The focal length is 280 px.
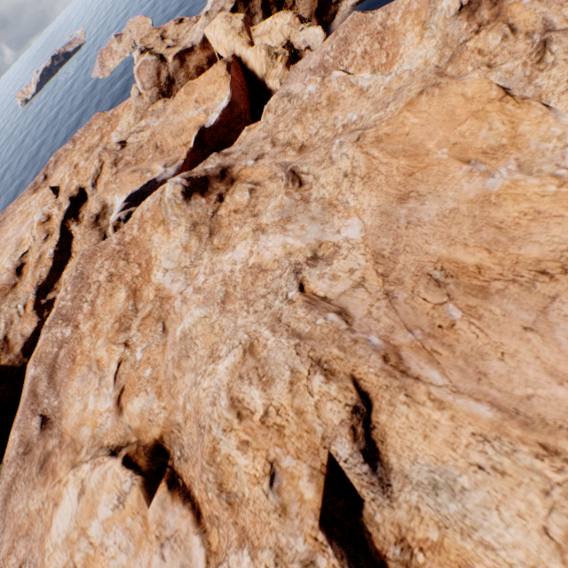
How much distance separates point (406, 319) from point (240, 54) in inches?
1655

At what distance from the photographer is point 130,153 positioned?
119ft

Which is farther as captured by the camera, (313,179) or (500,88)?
(313,179)

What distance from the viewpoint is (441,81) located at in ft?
48.4

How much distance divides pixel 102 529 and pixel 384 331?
1585cm

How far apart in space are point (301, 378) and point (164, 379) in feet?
32.5

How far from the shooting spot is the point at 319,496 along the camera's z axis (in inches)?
383

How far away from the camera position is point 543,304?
34.3 feet

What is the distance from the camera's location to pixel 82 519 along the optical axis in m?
13.9

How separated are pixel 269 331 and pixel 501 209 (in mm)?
11417

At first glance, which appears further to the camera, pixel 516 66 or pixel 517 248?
pixel 516 66

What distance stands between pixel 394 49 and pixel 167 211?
2582 centimetres

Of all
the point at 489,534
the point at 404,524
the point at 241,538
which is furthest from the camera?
the point at 241,538

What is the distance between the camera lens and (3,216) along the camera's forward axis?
154 feet

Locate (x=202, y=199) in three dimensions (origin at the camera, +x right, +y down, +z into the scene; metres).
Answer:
(-6.20, -6.47, 21.69)

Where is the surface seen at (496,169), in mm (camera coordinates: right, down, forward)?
(9513, -5104, 12711)

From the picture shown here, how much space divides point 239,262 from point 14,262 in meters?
35.3

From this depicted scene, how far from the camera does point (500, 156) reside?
12875 mm

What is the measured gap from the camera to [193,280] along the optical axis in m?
20.0

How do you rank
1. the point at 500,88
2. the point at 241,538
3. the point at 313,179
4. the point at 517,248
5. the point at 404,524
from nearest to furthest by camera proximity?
1. the point at 404,524
2. the point at 241,538
3. the point at 517,248
4. the point at 500,88
5. the point at 313,179

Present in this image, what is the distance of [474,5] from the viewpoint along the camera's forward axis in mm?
22703

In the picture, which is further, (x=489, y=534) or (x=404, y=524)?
(x=404, y=524)

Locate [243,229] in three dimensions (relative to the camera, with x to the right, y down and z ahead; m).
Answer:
(-2.78, -3.76, 19.58)
